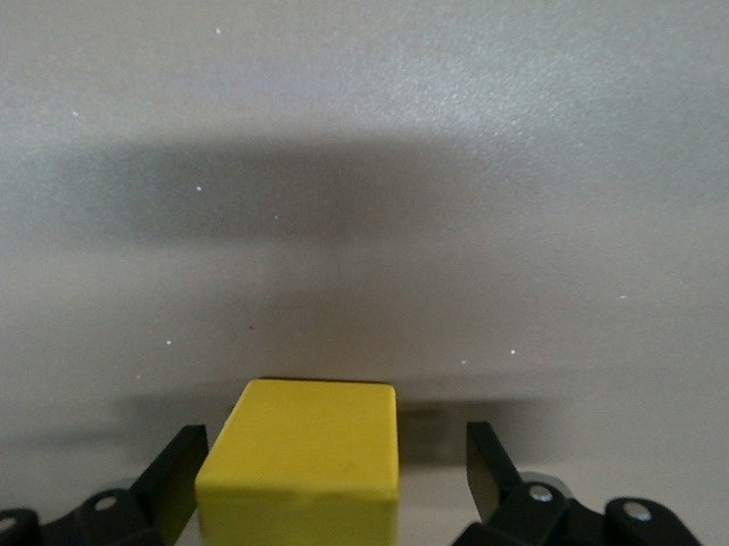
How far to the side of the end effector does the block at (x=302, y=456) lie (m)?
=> left by 0.007 meters
